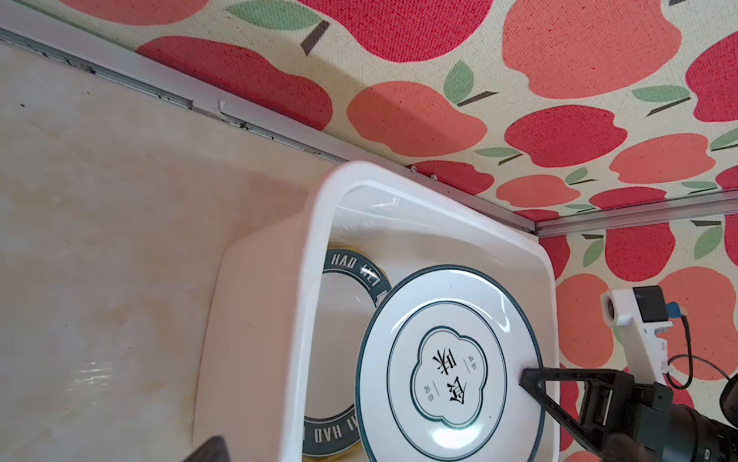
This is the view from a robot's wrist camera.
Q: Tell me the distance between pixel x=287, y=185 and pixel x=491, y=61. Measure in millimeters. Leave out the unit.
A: 232
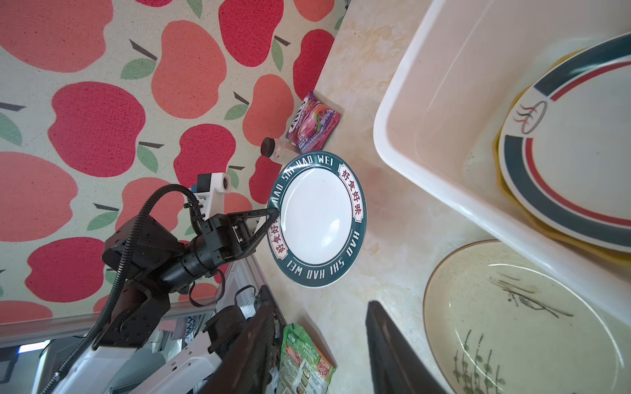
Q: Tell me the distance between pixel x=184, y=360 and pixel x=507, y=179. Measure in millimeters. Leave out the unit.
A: 530
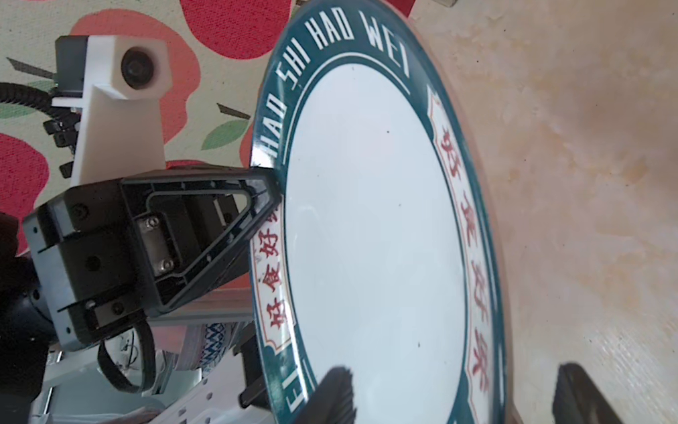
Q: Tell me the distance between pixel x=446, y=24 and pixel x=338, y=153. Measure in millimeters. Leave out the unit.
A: 365
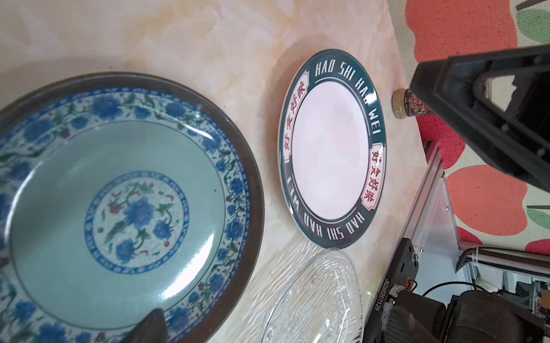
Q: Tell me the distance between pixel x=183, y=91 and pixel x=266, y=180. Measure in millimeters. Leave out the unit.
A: 94
